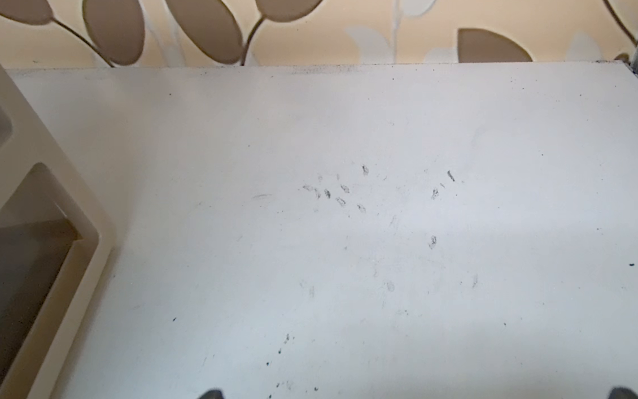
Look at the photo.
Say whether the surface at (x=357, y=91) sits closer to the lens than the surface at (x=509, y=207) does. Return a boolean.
False

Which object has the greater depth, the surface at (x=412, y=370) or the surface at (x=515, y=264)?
The surface at (x=515, y=264)

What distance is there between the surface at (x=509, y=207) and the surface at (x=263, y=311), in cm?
About 18.0 centimeters

